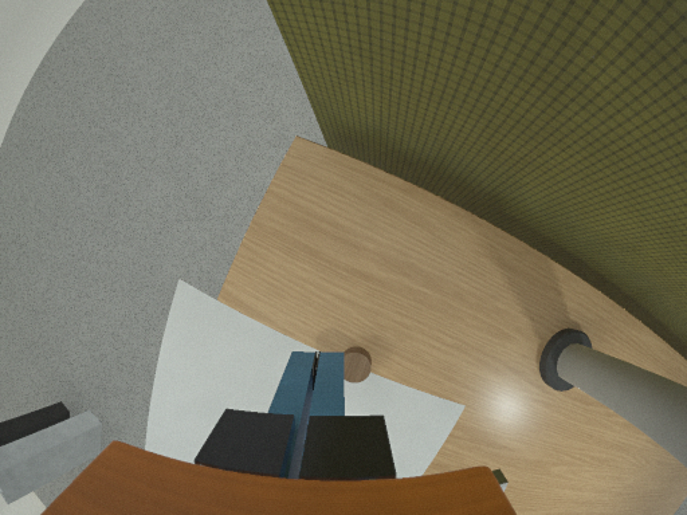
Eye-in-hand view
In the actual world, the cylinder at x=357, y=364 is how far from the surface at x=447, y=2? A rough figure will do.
My estimate is 353 mm.
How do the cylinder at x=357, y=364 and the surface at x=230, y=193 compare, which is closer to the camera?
Should be the cylinder at x=357, y=364.
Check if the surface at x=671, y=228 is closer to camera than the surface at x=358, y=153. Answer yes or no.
yes
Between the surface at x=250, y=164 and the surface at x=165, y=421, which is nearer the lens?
Going with the surface at x=165, y=421.
